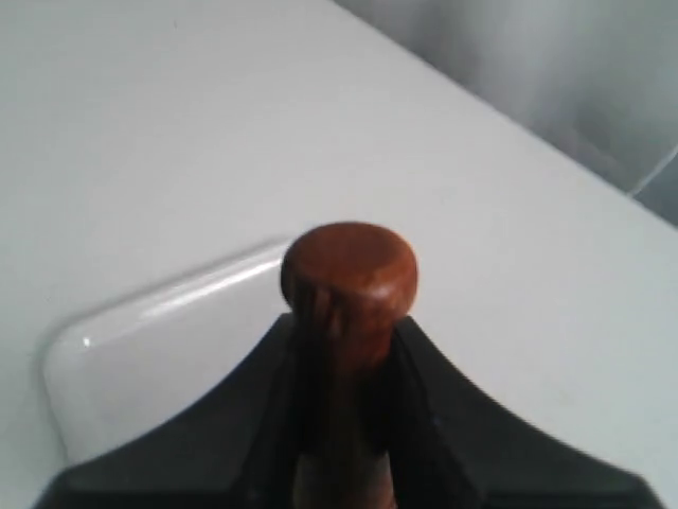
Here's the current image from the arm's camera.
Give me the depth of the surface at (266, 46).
Approximately 23.5 in.
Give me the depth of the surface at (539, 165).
Approximately 20.1 in.
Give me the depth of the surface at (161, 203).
Approximately 16.1 in.
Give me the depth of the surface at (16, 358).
Approximately 12.2 in.
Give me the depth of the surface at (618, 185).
Approximately 23.3 in.
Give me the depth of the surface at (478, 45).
Approximately 24.6 in.
